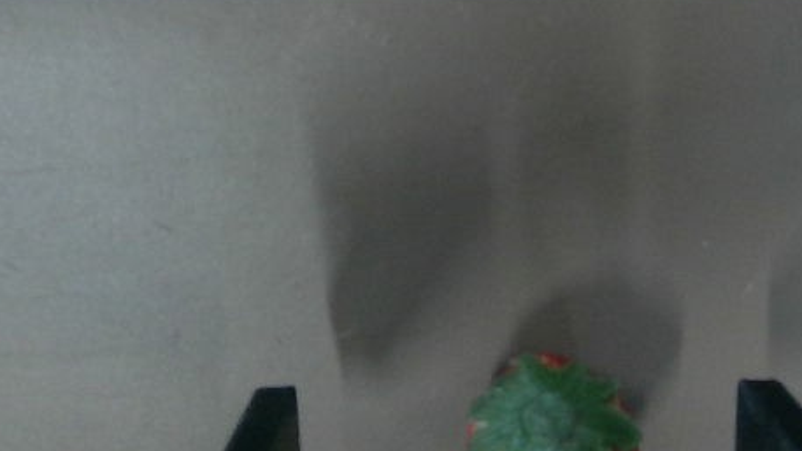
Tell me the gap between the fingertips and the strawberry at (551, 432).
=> Close to 1.6cm.
